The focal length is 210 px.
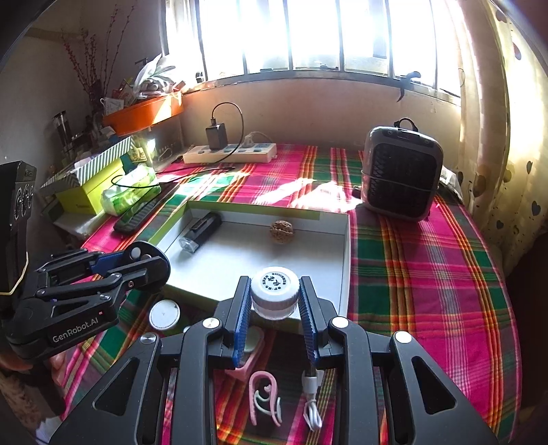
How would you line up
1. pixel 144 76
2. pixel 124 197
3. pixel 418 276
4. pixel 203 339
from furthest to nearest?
pixel 144 76, pixel 124 197, pixel 418 276, pixel 203 339

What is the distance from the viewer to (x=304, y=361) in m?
0.159

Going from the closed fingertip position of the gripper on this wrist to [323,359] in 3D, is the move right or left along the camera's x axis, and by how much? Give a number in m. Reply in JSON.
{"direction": "right", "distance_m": 0.018}

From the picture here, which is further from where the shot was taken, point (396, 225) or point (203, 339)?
point (396, 225)

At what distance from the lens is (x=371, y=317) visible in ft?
0.595

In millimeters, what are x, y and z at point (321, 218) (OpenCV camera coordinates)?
(61, -15, 263)

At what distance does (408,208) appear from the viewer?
259mm

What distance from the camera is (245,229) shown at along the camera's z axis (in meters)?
0.294

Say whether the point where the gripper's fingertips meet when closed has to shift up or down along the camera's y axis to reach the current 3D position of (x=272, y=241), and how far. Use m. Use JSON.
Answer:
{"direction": "up", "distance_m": 0.022}

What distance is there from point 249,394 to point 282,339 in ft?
0.208

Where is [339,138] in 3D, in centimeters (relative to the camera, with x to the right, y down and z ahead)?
(19.0, -25.8, 53.6)

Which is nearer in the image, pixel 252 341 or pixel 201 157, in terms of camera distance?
pixel 252 341

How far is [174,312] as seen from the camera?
6.71 inches

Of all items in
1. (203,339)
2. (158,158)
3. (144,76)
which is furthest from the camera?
(158,158)

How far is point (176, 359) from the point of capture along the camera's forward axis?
6.3cm

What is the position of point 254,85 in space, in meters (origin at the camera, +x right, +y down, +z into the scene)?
(-0.053, -0.420, 0.507)

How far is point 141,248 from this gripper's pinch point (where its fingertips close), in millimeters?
119

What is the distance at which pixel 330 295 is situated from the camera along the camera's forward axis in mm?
205

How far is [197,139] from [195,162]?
0.643 feet

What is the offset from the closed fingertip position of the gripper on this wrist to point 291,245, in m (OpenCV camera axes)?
(0.023, -0.016, 0.135)

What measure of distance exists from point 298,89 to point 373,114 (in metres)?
0.216

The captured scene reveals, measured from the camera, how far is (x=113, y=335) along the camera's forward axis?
17.5 cm

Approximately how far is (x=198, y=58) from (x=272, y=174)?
509 mm

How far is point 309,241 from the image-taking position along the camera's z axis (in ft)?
0.874

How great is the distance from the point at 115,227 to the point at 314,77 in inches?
23.36

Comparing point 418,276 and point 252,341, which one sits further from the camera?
point 418,276

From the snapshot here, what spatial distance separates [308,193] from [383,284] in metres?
0.203
